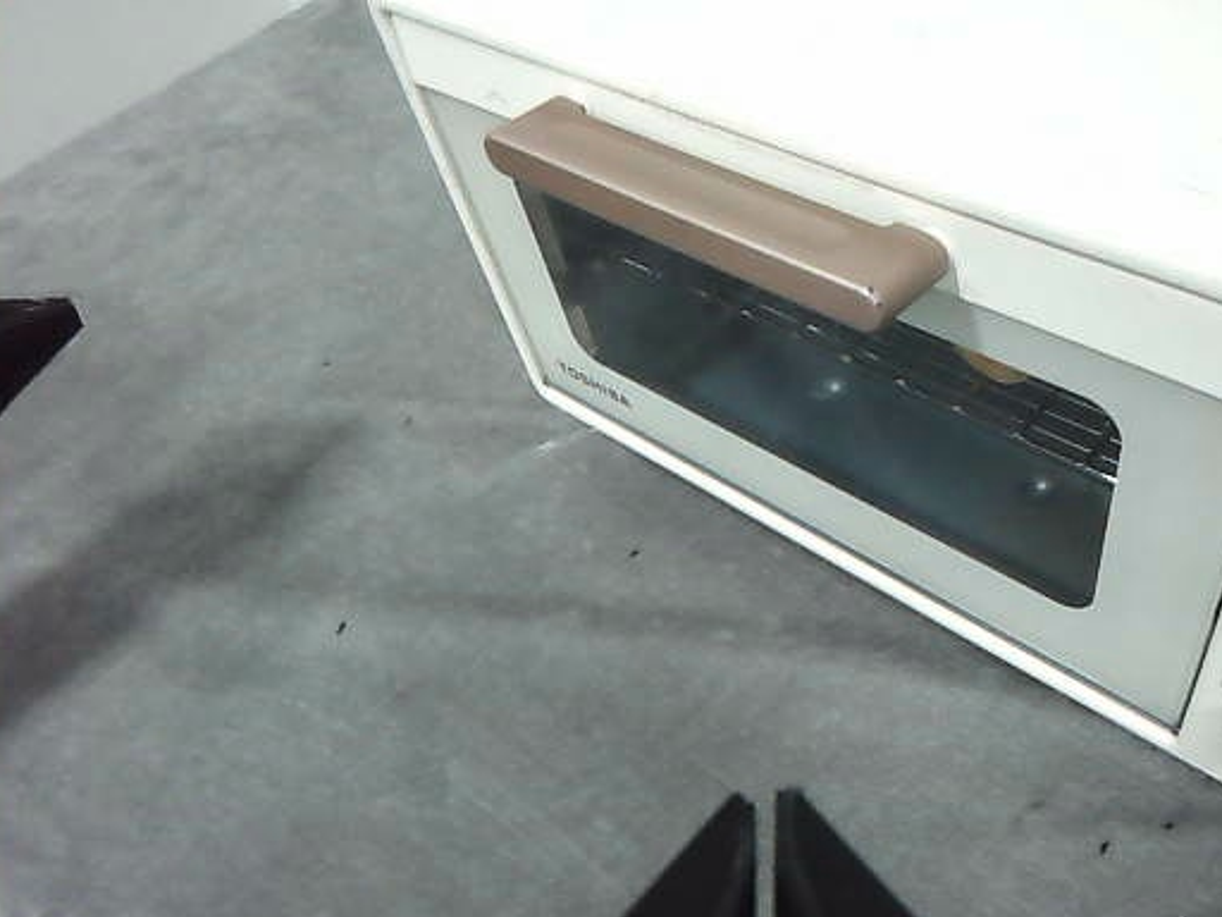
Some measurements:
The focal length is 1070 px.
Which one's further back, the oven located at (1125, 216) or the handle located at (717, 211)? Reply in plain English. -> Of the oven located at (1125, 216) and the handle located at (717, 211), the more remote from the camera is the handle.
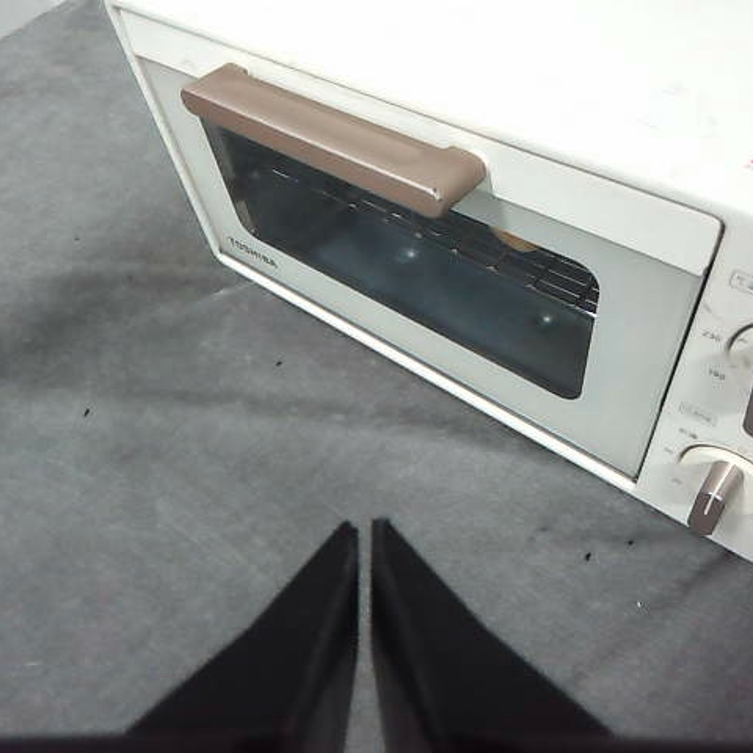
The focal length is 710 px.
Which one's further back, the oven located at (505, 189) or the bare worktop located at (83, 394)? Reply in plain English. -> Of the oven located at (505, 189) and the bare worktop located at (83, 394), the more remote from the camera is the bare worktop.
